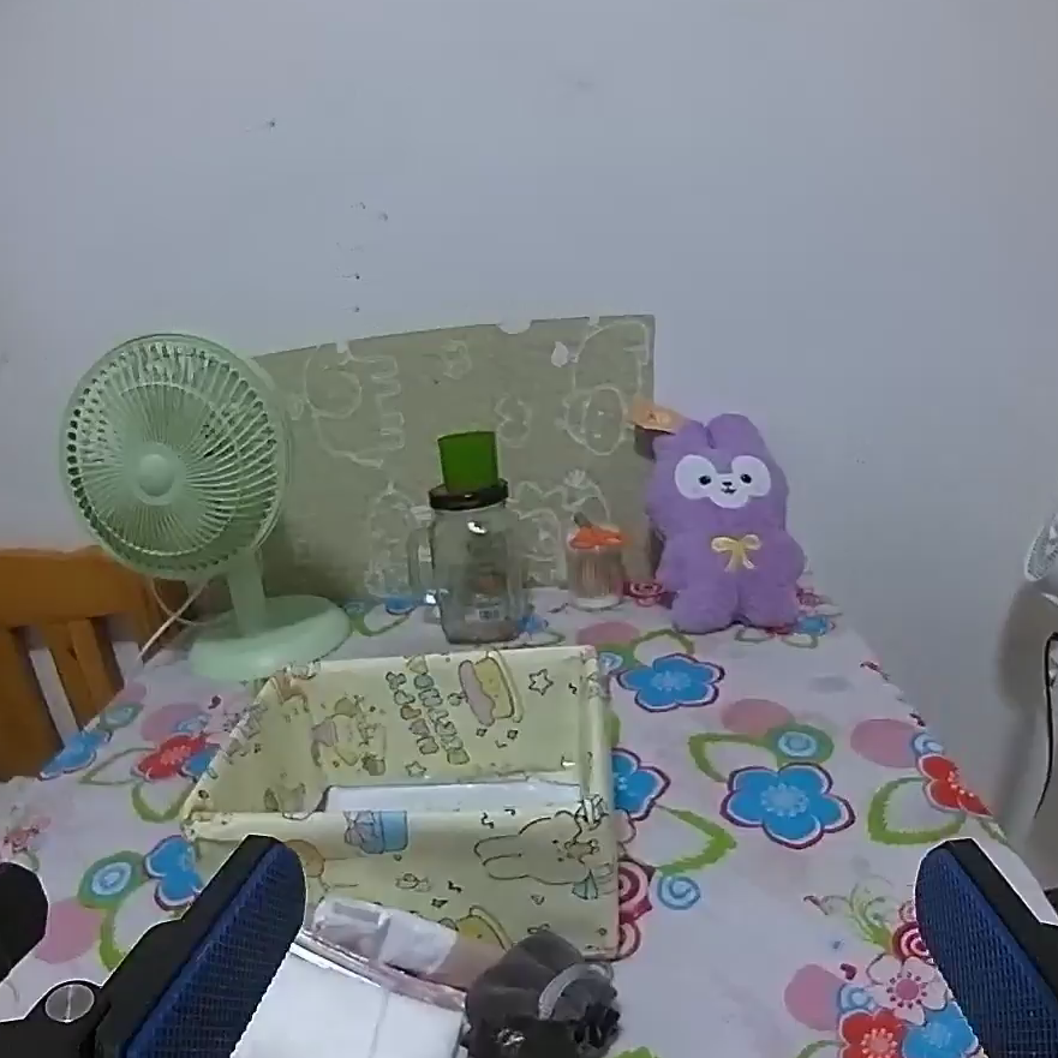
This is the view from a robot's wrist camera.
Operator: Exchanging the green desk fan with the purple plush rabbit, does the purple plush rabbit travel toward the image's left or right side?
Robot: left
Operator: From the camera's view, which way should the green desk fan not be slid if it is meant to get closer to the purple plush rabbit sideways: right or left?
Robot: left
